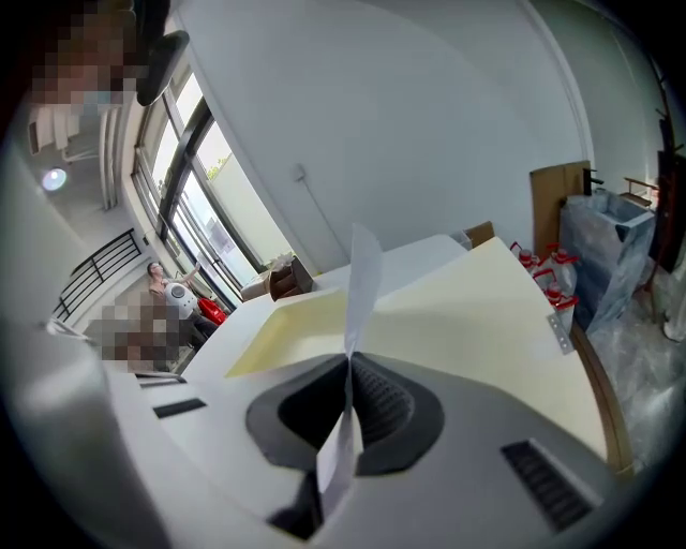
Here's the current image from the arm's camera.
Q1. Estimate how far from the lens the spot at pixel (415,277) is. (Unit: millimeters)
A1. 337 mm.

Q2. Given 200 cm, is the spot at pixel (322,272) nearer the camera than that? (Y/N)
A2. Y.

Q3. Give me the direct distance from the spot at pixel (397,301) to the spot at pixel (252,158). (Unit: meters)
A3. 1.329 m.

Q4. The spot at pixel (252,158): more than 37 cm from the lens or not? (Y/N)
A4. Y.

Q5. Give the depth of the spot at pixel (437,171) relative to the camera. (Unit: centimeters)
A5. 72.0 cm.

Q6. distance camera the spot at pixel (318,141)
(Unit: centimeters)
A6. 78.2 cm.

